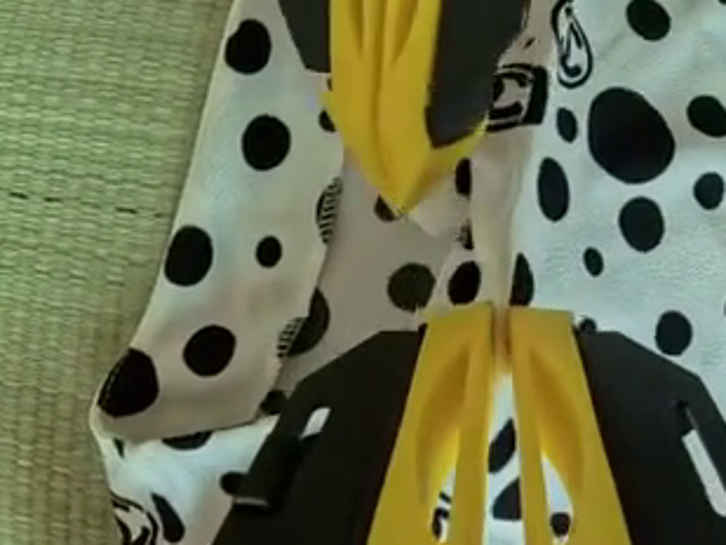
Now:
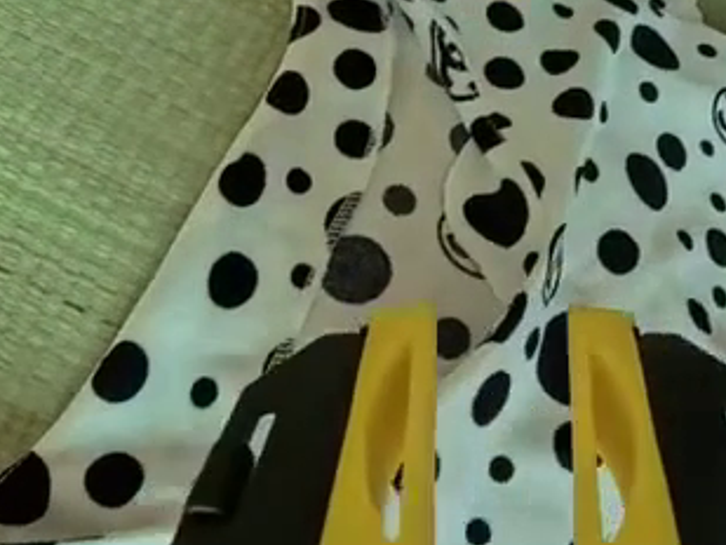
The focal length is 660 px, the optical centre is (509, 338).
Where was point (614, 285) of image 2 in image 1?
[647, 53]
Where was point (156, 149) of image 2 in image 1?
[158, 44]
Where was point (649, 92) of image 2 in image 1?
out of view
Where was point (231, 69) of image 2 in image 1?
out of view
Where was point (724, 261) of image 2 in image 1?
out of view
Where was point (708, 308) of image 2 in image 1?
out of view
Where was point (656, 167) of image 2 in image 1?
out of view
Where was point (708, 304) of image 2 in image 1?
out of view
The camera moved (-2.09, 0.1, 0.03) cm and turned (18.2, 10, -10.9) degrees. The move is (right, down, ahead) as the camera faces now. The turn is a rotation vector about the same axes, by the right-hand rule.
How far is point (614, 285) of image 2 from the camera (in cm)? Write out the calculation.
Same point in image 1: (647, 53)
Lens distortion: too large to triangulate
Estimated depth ≈ 26.3 cm
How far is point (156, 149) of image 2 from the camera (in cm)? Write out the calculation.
Same point in image 1: (158, 44)
Lens distortion: too large to triangulate
Estimated depth ≈ 20.0 cm
